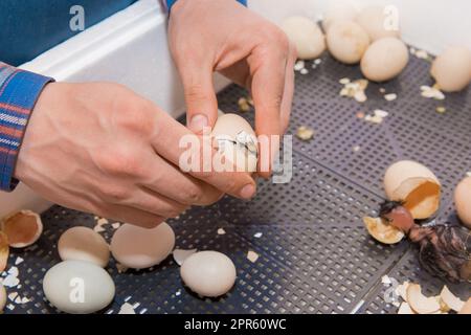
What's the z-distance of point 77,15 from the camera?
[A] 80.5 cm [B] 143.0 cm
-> [A]
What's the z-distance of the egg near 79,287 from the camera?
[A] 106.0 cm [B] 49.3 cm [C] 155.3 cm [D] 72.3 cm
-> [D]
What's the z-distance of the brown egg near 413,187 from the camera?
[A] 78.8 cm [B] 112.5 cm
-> [A]
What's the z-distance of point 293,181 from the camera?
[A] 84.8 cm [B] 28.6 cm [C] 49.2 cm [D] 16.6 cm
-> [A]
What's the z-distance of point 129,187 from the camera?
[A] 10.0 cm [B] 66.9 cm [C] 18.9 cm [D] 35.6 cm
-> [B]
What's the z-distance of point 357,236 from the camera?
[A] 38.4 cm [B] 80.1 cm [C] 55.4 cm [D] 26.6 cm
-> [B]
